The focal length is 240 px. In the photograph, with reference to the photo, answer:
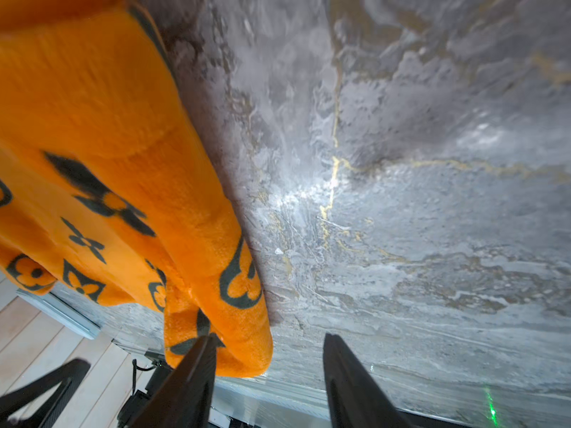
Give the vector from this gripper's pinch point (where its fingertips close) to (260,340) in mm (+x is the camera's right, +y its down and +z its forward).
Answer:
(-16, 42, 91)

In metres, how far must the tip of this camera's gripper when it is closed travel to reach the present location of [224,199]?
0.069

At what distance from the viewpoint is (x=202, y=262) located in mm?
128

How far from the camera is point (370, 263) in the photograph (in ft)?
0.448

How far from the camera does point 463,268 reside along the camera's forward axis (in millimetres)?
120

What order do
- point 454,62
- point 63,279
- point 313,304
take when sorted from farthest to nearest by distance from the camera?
point 63,279 > point 313,304 > point 454,62

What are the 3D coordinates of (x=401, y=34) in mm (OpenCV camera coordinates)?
(33, -48, 71)

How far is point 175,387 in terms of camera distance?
2.57 inches

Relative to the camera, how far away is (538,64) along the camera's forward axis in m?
0.067

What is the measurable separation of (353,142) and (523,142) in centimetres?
5.2

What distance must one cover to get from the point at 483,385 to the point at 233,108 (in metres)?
0.248

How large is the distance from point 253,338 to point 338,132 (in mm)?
152

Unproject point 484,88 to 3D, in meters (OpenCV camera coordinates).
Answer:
(0.058, -0.035, 0.073)

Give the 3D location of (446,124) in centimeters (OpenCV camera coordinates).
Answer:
(5.3, -2.8, 8.2)

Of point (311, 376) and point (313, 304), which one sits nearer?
point (313, 304)

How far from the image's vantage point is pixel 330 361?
88 millimetres

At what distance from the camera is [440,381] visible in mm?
203

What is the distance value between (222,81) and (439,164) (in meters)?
0.088

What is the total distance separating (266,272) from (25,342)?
76.8 cm

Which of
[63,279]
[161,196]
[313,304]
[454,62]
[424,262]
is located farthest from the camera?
[63,279]

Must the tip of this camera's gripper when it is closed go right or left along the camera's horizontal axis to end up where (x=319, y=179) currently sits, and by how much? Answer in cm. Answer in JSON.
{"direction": "right", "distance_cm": 1.9}

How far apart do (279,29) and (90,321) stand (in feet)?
2.506

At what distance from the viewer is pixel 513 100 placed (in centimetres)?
7.3

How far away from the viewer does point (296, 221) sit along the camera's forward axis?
132mm

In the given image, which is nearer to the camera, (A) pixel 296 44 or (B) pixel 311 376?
(A) pixel 296 44

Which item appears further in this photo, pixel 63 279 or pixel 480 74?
pixel 63 279

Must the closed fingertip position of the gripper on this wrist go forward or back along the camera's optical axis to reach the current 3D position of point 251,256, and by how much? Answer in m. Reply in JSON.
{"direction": "forward", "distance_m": 0.061}
